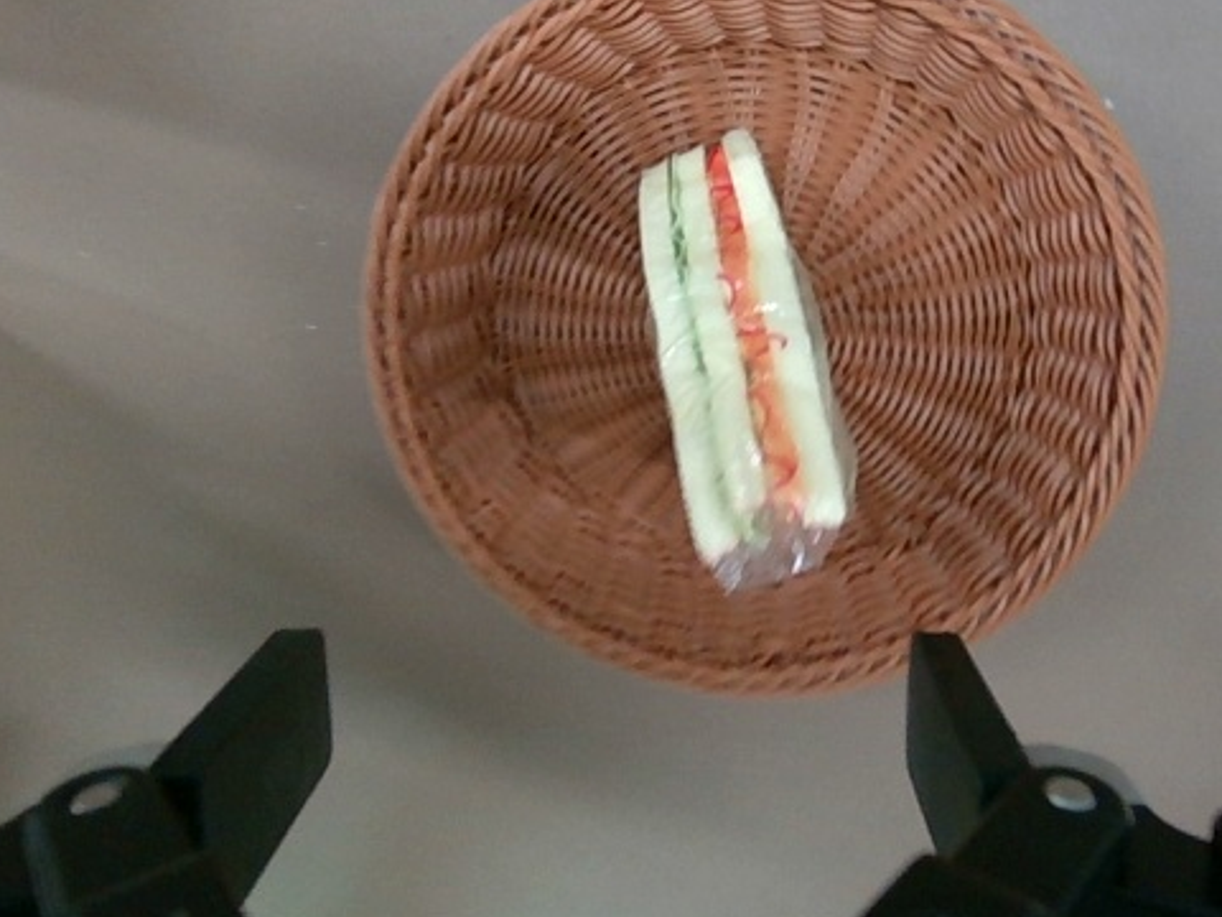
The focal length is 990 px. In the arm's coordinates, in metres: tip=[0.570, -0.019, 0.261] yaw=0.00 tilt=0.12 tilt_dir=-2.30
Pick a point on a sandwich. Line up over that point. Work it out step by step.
Sandwich: at (744, 355)
Going straight down, the gripper lands at: (700, 359)
Gap right in the picture ≈ 0.014 m
Gap up in the picture ≈ 0.002 m
Picture right, in the arm's axes = (cos(yaw), sin(yaw)) = (cos(0.00), sin(0.00)) = (1.000, 0.000)
Picture up, in the arm's axes = (-sin(yaw), cos(yaw)) = (0.000, 1.000)
Move = gap right × picture right + gap up × picture up = 0.014 × (1.000, 0.000) + 0.002 × (0.000, 1.000) = (0.014, 0.002) m
Target = tip + move = (0.570, -0.019) + (0.014, 0.002) = (0.584, -0.017) m
Length of the move = √(0.014² + 0.002²) = 0.014 m
Lined up before the move (within 0.02 m)? 0.014 < 0.02, so yes
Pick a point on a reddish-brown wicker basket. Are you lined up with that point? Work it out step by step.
Reddish-brown wicker basket: at (999, 217)
Going straight down, the gripper lands at: (700, 359)
Gap right in the picture ≈ 0.111 m
Gap up in the picture ≈ 0.035 m
Picture right, in the arm's axes = (cos(yaw), sin(yaw)) = (cos(0.00), sin(0.00)) = (1.000, 0.000)
Picture up, in the arm's axes = (-sin(yaw), cos(yaw)) = (0.000, 1.000)
Move = gap right × picture right + gap up × picture up = 0.111 × (1.000, 0.000) + 0.035 × (0.000, 1.000) = (0.111, 0.035) m
Target = tip + move = (0.570, -0.019) + (0.111, 0.035) = (0.681, 0.016) m
Length of the move = √(0.111² + 0.035²) = 0.116 m
Lined up (within 0.02 m)? 0.116 ≥ 0.02, so no
